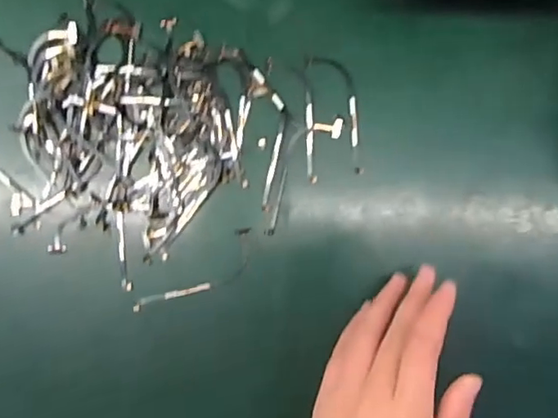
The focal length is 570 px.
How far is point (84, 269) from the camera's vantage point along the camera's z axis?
1.257ft

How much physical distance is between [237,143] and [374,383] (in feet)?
0.58

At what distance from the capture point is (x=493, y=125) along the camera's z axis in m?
0.37

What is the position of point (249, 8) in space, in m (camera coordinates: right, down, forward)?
(-0.019, -0.137, 0.387)

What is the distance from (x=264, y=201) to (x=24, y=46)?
0.19 metres

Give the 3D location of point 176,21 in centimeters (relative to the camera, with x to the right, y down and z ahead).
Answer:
(-6.9, -12.7, 39.0)

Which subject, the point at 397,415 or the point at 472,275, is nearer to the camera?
the point at 397,415

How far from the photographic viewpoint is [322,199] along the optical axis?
37.6 centimetres

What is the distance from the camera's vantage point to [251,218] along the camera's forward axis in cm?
37.7

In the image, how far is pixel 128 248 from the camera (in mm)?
382

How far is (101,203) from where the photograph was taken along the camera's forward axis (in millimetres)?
387

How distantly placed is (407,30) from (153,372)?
0.28 metres

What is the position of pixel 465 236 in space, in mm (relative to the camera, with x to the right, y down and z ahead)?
(124, 18, 368)

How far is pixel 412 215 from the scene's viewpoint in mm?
372

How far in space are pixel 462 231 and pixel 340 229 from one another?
0.08 m

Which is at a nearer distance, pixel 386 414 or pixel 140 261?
pixel 386 414

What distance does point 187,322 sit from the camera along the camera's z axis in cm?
37.7

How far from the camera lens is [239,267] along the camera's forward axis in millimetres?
376

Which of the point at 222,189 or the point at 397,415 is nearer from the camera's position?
the point at 397,415

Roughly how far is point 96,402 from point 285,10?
284mm

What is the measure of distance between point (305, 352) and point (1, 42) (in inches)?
11.38
